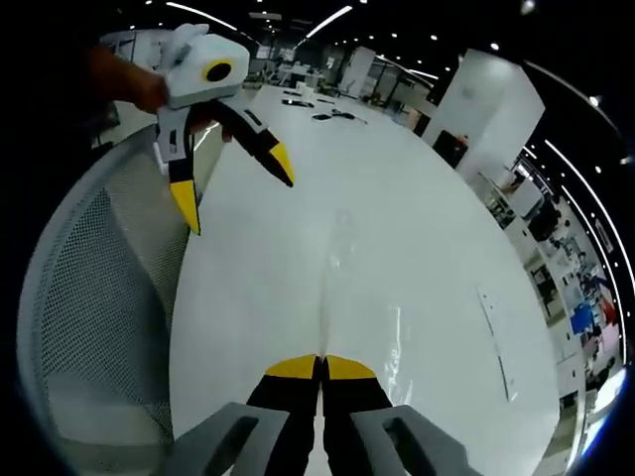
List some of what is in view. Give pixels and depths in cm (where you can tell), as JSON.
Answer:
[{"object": "white table", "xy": [417, 197], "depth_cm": 55.4}, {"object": "clear zip bag", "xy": [347, 288]}]

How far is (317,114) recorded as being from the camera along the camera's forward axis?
2.626ft

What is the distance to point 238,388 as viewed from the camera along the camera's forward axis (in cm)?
17.7

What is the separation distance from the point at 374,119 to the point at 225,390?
58.44 inches

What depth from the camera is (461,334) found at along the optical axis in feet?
1.000

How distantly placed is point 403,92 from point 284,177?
6559 mm

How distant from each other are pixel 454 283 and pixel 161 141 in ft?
1.743

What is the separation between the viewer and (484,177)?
179.7 cm

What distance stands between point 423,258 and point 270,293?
0.309 metres

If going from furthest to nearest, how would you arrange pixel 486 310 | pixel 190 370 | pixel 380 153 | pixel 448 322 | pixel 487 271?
pixel 380 153
pixel 487 271
pixel 486 310
pixel 448 322
pixel 190 370

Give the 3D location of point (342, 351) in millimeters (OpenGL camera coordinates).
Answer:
(30, -118, -237)

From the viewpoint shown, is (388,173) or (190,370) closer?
(190,370)

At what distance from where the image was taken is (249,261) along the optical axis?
0.274 metres

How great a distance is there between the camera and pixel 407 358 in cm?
25.3

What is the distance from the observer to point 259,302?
244mm

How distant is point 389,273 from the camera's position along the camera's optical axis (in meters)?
0.338

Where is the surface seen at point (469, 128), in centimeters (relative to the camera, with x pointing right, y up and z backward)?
(178.1, 149.8, -163.3)

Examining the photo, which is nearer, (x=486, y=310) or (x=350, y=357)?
(x=350, y=357)
